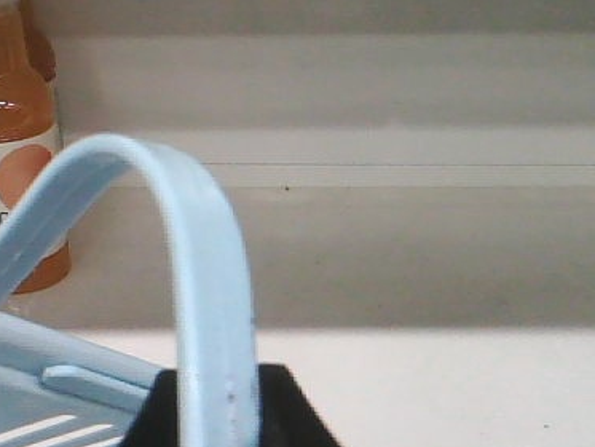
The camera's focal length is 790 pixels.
1. Checking: how far is point column 543, row 31 from my camera right now, in millimeters?
615
2. Checking: how far is point column 318, row 436 from my camera right now, in millimeters?
87
3. Checking: how far is point column 488, row 273 from my camera right now, in millimeters?
536
4. Checking: how far is point column 197, row 50 from my camera right now, in millimeters?
598
5. Checking: how far is point column 114, row 262 from my camera right now, in millimeters?
488
6. Checking: how far is point column 291, row 64 from my camera right now, in millimeters?
610
